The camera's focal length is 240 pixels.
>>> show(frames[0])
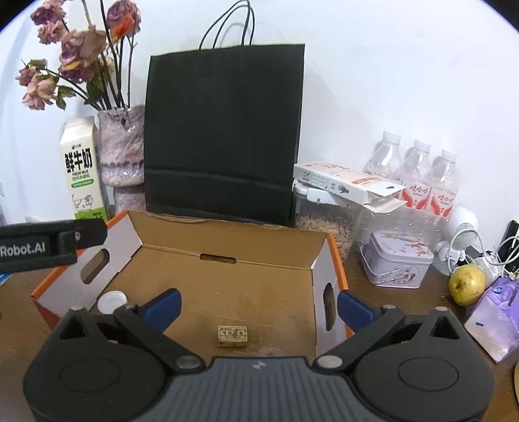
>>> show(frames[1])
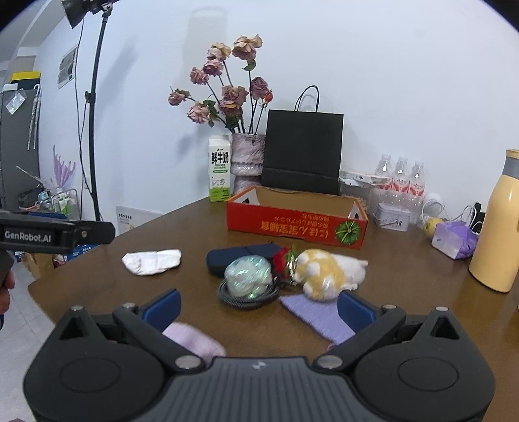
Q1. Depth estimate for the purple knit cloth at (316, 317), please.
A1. 11.8 inches

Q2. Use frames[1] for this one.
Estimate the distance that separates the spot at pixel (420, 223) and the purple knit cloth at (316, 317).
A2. 26.0 inches

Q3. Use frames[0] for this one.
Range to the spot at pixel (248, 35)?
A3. 13.0 inches

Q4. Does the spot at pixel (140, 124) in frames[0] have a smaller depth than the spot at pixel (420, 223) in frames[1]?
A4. yes

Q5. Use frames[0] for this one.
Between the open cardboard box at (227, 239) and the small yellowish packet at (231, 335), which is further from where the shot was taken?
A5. the open cardboard box

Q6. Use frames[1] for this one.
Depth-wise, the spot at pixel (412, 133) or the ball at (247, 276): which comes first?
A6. the ball at (247, 276)

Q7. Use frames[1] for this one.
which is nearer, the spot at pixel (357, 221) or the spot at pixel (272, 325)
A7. the spot at pixel (272, 325)

